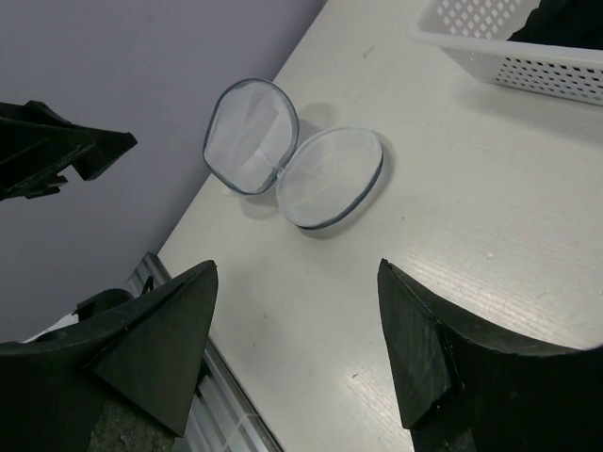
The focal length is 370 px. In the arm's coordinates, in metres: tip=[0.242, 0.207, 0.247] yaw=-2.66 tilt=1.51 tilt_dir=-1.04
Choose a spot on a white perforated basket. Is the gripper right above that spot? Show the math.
White perforated basket: pixel (572, 66)
Where the gripper would land: (488, 380)
Error right in the picture ≈ 0.140 m
Error up in the picture ≈ 0.180 m
Picture right, in the arm's axes = (cos(yaw), sin(yaw)) = (cos(-2.66), sin(-2.66)) = (-0.886, -0.463)
Picture up, in the arm's axes = (-sin(yaw), cos(yaw)) = (0.463, -0.886)
Move = error right × picture right + error up × picture up = 0.140 × (-0.886, -0.463) + 0.180 × (0.463, -0.886) = (-0.041, -0.224) m
Goal = tip + move = (0.242, 0.207) + (-0.041, -0.224) = (0.201, -0.017) m
Distance to move = √((-0.041)² + (-0.224)²) = 0.228 m
Lined up (within 0.02 m)? 0.228 ≥ 0.02, so no
